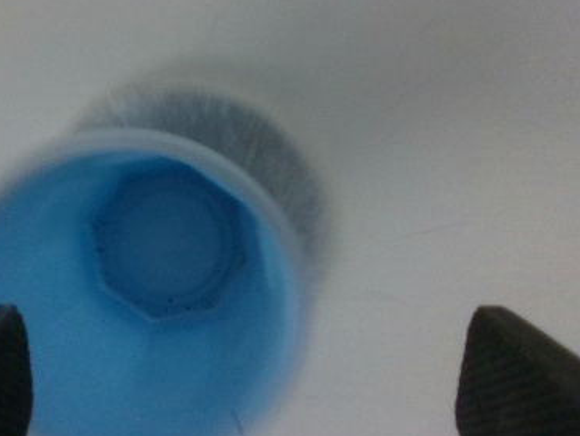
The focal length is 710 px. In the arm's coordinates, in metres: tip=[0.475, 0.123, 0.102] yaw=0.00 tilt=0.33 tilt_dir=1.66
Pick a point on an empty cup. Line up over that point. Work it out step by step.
Empty cup: pixel (166, 270)
Going straight down, the gripper lands at: (233, 279)
Offset right in the image ≈ -0.020 m
Offset up in the image ≈ 0.003 m
Image right, in the arm's axes = (cos(yaw), sin(yaw)) = (cos(0.00), sin(0.00)) = (1.000, 0.000)
Image up, in the arm's axes = (-sin(yaw), cos(yaw)) = (0.000, 1.000)
Move = offset right × image right + offset up × image up = -0.020 × (1.000, 0.000) + 0.003 × (0.000, 1.000) = (-0.020, 0.003) m
New position = tip + move = (0.475, 0.123) + (-0.020, 0.003) = (0.455, 0.126) m
Distance to move = √((-0.020)² + 0.003²) = 0.02022 m
Lined up to begin with (within 0.02 m)? 0.02022 ≥ 0.02, so no
